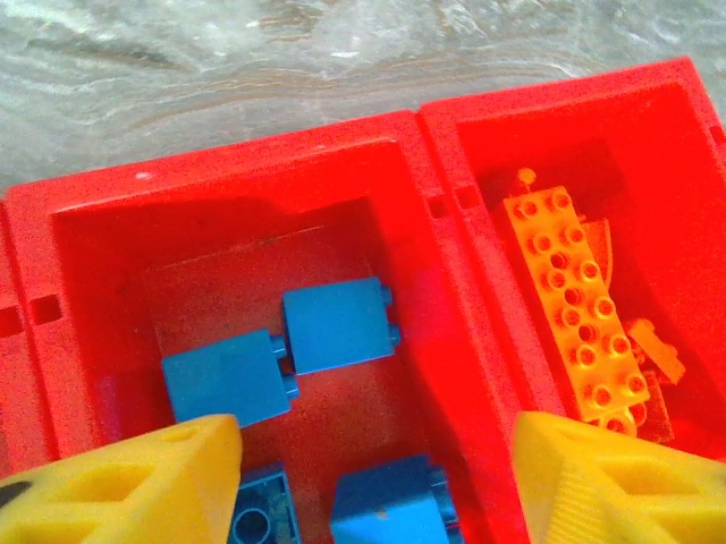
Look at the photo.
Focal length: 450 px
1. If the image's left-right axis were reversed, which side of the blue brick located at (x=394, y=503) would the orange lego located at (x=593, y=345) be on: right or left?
left
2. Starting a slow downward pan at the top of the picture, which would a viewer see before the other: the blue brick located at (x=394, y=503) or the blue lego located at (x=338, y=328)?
the blue lego
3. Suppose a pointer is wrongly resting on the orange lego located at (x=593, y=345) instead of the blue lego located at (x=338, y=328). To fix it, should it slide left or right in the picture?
left
